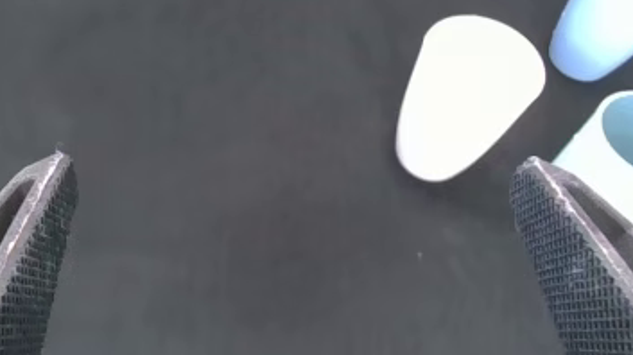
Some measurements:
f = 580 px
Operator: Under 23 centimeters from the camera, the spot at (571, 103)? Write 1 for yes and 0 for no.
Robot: 0
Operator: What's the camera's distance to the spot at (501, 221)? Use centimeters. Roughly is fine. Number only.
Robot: 44
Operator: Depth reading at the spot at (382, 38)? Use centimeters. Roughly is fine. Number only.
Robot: 53
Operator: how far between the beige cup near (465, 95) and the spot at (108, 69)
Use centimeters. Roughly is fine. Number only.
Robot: 28
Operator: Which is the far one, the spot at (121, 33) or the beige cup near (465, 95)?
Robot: spot at (121, 33)
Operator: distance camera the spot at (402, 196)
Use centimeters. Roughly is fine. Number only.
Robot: 44
